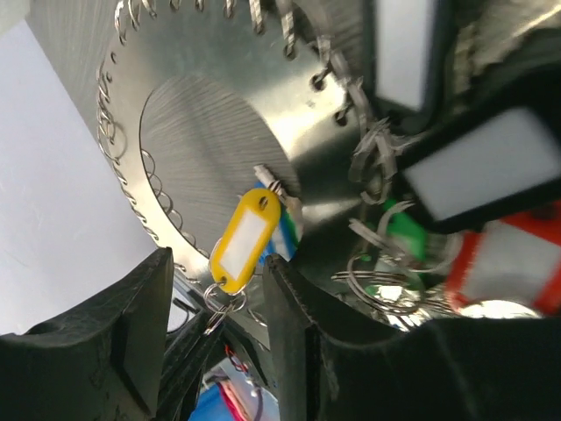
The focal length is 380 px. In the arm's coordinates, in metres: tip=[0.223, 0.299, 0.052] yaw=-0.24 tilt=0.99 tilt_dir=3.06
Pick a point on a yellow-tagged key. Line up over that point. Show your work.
Yellow-tagged key: pixel (256, 215)
Going straight down, the gripper lands at: (264, 232)
Offset right in the picture ≈ -0.008 m
Offset up in the picture ≈ 0.002 m
Picture right, in the arm's axes = (cos(yaw), sin(yaw)) = (cos(-0.24), sin(-0.24)) = (0.971, -0.238)
Picture up, in the arm's axes = (-sin(yaw), cos(yaw)) = (0.238, 0.971)
Move = offset right × picture right + offset up × picture up = -0.008 × (0.971, -0.238) + 0.002 × (0.238, 0.971) = (-0.007, 0.004) m
New position = tip + move = (0.223, 0.299) + (-0.007, 0.004) = (0.216, 0.303) m
Distance to move = √((-0.007)² + 0.004²) = 0.008 m
Lined up already (within 0.02 m)? 0.008 < 0.02, so yes
